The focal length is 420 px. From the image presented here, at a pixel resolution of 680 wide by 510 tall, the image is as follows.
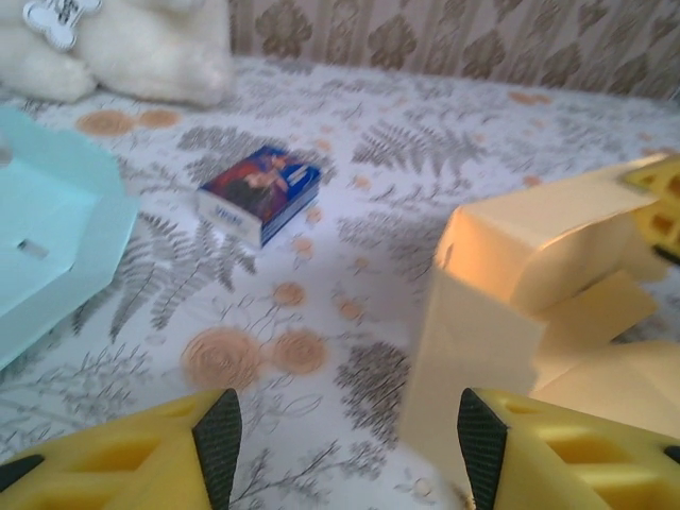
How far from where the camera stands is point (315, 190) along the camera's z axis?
30.7 cm

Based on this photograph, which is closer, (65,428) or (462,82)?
(65,428)

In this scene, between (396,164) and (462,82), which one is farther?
(462,82)

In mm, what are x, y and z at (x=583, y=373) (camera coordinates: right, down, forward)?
(148, 72, 252)

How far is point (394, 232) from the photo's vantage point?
0.314 meters

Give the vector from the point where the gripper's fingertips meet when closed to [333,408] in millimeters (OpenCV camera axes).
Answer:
(-7, 43, 117)

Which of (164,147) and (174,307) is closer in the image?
(174,307)

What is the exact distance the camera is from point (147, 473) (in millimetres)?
58

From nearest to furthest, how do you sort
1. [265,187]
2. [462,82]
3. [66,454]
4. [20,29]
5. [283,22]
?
[66,454] < [265,187] < [20,29] < [283,22] < [462,82]

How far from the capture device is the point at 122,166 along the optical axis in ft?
0.993

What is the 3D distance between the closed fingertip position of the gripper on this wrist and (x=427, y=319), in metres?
0.072

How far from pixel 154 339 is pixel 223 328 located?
0.035m

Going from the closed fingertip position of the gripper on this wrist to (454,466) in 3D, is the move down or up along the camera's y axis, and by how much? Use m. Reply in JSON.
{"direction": "down", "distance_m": 0.062}

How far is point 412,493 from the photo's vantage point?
0.623 ft

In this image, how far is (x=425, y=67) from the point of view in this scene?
1.876ft

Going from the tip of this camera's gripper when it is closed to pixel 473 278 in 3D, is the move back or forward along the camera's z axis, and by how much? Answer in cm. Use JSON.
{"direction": "forward", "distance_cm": 8.0}

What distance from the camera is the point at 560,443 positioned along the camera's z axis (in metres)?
0.070

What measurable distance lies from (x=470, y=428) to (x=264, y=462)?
13.0 cm

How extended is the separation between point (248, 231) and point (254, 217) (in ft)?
0.048

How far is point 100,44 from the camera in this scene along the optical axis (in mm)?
316

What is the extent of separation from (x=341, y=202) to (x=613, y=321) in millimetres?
211

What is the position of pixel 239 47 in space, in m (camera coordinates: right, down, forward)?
(-0.126, -0.251, 0.496)

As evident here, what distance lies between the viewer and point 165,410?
7.9 cm

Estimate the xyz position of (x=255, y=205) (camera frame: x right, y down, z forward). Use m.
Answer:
(-0.055, -0.031, 0.260)

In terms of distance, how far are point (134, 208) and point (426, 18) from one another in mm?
467

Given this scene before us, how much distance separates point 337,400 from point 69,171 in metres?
0.208

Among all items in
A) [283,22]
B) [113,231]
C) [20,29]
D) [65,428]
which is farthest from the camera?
[283,22]
